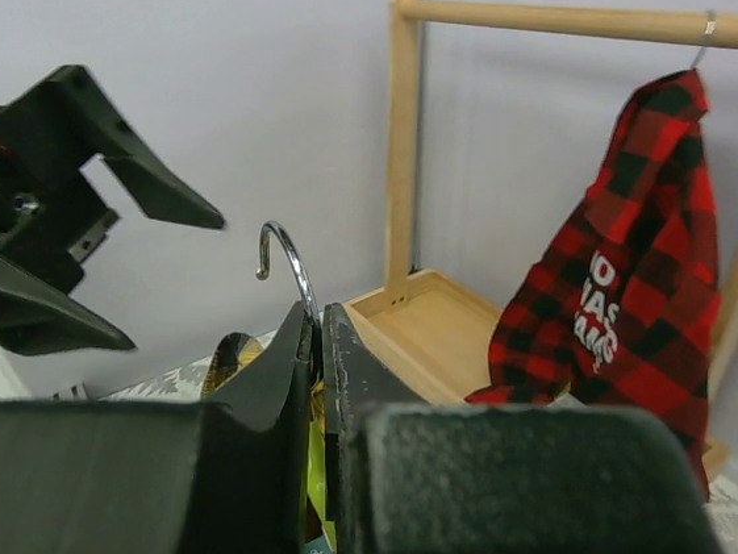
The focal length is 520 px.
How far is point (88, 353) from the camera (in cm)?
89.2
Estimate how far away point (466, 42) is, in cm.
89.5
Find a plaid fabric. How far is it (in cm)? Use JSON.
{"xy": [654, 266], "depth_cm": 42.8}
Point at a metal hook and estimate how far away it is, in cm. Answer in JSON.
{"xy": [713, 15], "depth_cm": 44.1}
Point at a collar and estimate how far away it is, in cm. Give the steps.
Position in the image: (663, 111)
Endpoints: (592, 224), (690, 70)
Span in the image = √((690 − 592)² + (224 − 70)²) = 183 px
True span ≈ 16.3 cm
Distance = focal length × true span / span in the image = 520 × 16.3 / 183 = 46.3 cm
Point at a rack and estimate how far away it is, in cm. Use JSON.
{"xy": [424, 324], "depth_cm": 99.3}
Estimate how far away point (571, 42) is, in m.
0.73
